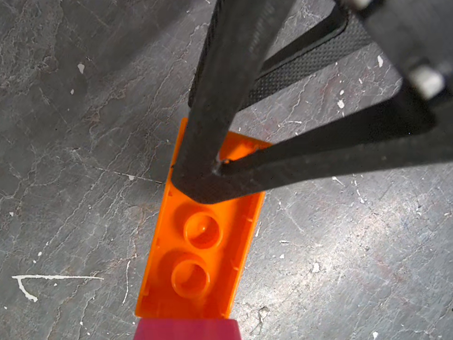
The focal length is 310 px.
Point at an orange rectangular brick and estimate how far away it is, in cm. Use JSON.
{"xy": [197, 254], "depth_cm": 10.6}
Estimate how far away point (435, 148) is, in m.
0.067
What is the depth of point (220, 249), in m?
0.105
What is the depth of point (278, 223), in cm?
23.2
